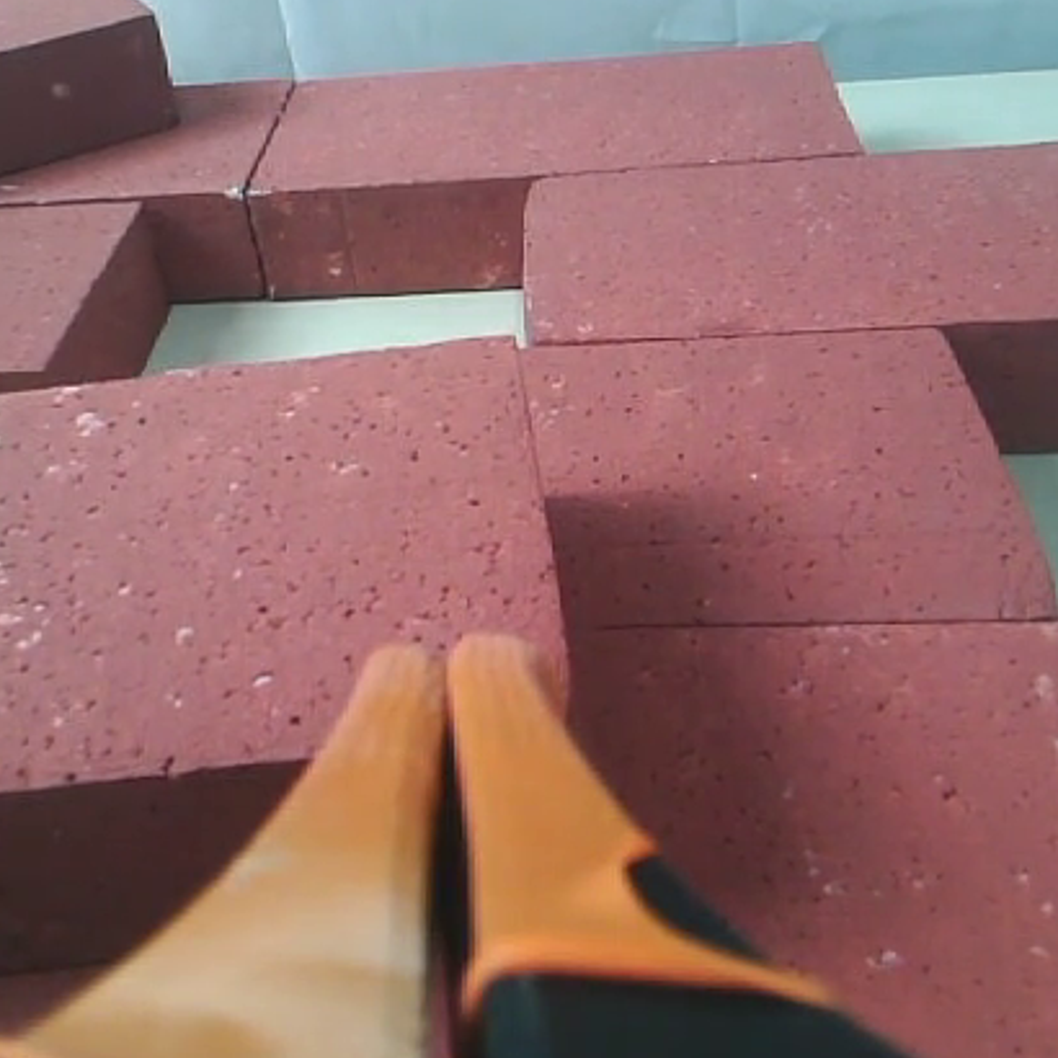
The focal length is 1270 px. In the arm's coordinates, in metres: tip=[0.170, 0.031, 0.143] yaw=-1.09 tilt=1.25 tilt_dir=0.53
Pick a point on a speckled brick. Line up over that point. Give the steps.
Speckled brick: at (734, 481)
Spot straight below the gripper: below the picture
Error right in the picture ≈ 0.056 m
Error up in the picture ≈ 0.170 m
Picture right, in the arm's axes = (cos(yaw), sin(yaw)) = (cos(-1.09), sin(-1.09)) = (0.462, -0.887)
Picture up, in the arm's axes = (-sin(yaw), cos(yaw)) = (0.887, 0.462)
Move = error right × picture right + error up × picture up = 0.056 × (0.462, -0.887) + 0.170 × (0.887, 0.462) = (0.177, 0.029) m
New position = tip + move = (0.170, 0.031) + (0.177, 0.029) = (0.347, 0.060) m
Distance to move = √(0.177² + 0.029²) = 0.179 m
Lined up to begin with (within 0.02 m)? 0.179 ≥ 0.02, so no
